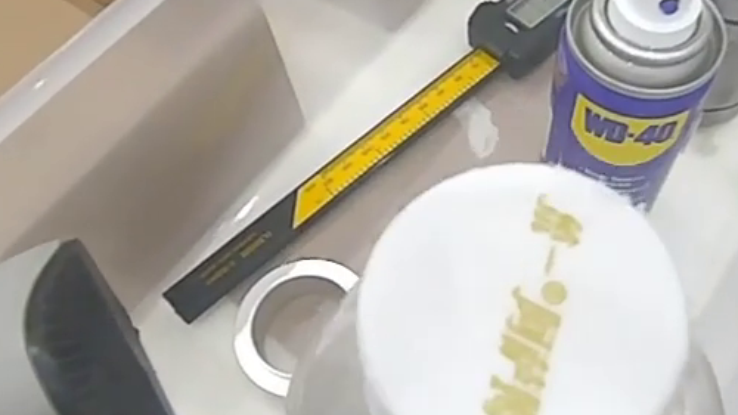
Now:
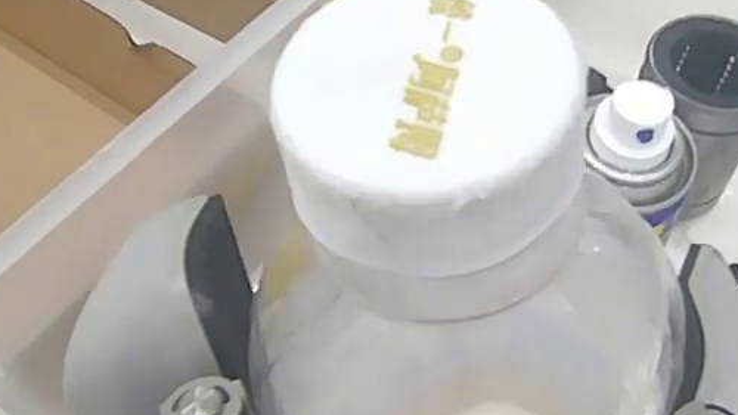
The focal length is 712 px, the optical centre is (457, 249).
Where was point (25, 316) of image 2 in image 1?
[6, 212]
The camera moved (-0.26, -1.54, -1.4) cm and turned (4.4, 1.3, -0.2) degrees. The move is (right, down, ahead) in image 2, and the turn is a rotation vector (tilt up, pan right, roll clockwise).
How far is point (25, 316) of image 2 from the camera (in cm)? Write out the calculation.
Same point in image 1: (6, 212)
Lens distortion: too large to triangulate
Depth ~ 19.9 cm
